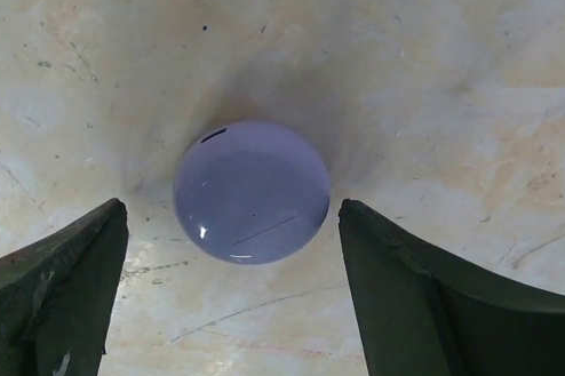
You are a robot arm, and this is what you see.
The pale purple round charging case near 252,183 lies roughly 2 cm from the fingertips.
